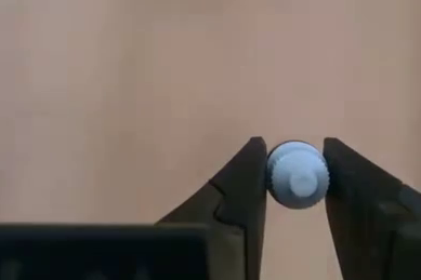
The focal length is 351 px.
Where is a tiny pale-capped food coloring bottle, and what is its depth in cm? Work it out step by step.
Position in the image: (294, 173)
Opposite edges: (298, 141), (298, 209)
Span in the image = 209 - 141 = 68 px
True span ≈ 1.8 cm
Depth = focal length × true span / span in the image = 351 × 1.8 / 68 = 9.3 cm
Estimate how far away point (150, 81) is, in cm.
20.5
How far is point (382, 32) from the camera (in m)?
0.228
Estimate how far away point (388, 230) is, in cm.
6.2
